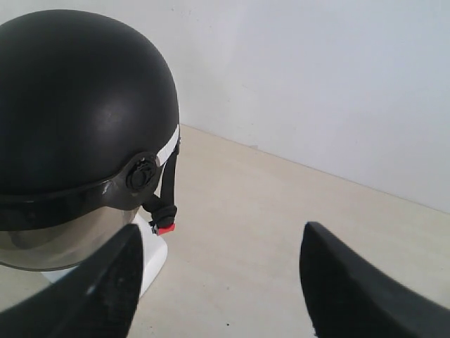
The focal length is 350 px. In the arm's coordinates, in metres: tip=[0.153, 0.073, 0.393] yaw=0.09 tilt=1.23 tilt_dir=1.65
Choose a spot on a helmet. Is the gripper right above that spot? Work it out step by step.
Helmet: pixel (78, 105)
Going straight down, the gripper lands: below the image
Offset right in the image: about -0.116 m
Offset up in the image: about 0.172 m
Image right, in the arm's axes = (cos(yaw), sin(yaw)) = (cos(0.09), sin(0.09)) = (0.996, 0.090)
Image up, in the arm's axes = (-sin(yaw), cos(yaw)) = (-0.090, 0.996)
Move = offset right * image right + offset up * image up = -0.116 * (0.996, 0.090) + 0.172 * (-0.090, 0.996) = (-0.131, 0.161) m
New position = tip + move = (0.153, 0.073) + (-0.131, 0.161) = (0.022, 0.234) m
Length of the move = sqrt((-0.131)^2 + 0.161^2) = 0.208 m
Lined up (within 0.02 m)? 0.208 >= 0.02, so no
